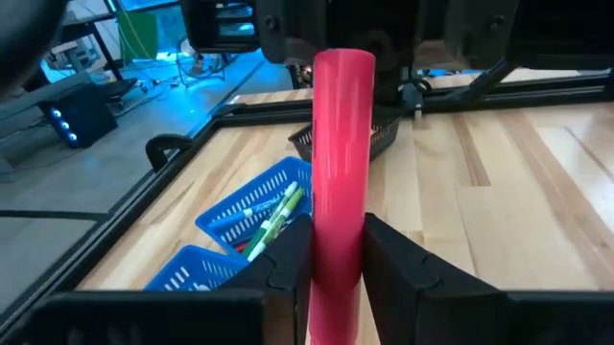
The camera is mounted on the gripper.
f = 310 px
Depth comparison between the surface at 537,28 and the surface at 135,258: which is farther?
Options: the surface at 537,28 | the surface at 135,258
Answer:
the surface at 135,258
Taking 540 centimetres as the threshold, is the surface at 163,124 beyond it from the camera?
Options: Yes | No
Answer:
No
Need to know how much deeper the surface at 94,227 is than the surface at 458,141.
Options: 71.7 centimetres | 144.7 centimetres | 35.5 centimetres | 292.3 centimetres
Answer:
144.7 centimetres
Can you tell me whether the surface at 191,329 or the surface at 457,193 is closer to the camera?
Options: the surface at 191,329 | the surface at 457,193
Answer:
the surface at 191,329
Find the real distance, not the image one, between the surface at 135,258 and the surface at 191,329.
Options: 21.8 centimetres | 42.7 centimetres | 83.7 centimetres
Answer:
42.7 centimetres
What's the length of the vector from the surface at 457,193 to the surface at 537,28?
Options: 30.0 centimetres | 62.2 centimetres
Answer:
30.0 centimetres
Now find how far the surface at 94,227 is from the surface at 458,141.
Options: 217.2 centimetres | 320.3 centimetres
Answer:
217.2 centimetres
